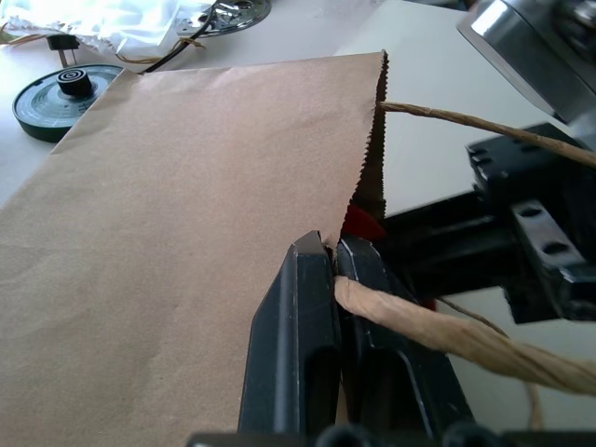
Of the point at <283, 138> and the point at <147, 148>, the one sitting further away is the point at <147, 148>.
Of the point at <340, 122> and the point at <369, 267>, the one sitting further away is the point at <340, 122>.
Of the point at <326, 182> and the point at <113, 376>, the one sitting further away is the point at <326, 182>.
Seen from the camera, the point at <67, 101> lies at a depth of 34 centimetres.
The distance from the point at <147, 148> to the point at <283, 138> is 7 centimetres.
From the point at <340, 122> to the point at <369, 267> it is 7 centimetres.
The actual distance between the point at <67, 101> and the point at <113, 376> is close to 33 centimetres.
